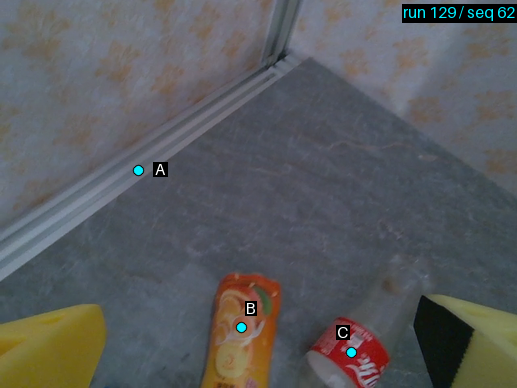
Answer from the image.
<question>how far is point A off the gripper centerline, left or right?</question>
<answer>For point A: 15 centimetres to the left.</answer>
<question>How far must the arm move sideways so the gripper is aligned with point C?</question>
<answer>From here, 8 centimetres to the right.</answer>
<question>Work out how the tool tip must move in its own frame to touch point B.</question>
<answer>1 centimetre to the left, 15 centimetres down and 13 centimetres forward in the hand's frame.</answer>
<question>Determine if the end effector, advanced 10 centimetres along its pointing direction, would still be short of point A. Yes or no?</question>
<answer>Yes.</answer>
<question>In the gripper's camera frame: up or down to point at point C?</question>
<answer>Down.</answer>
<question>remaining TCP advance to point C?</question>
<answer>Roughly 13 centimetres.</answer>
